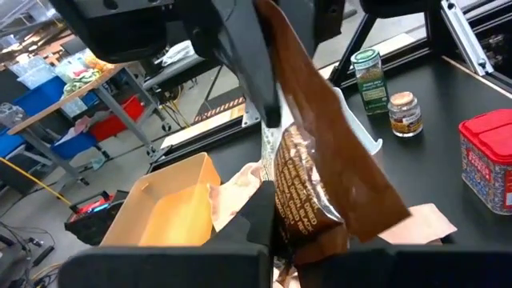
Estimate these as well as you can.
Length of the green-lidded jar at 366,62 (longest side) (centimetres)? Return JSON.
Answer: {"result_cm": 11.4}
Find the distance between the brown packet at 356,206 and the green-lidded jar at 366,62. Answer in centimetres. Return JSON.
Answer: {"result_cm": 42.7}
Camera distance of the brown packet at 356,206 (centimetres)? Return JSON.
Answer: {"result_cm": 5.5}
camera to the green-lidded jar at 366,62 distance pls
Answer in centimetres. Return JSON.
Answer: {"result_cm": 42.2}
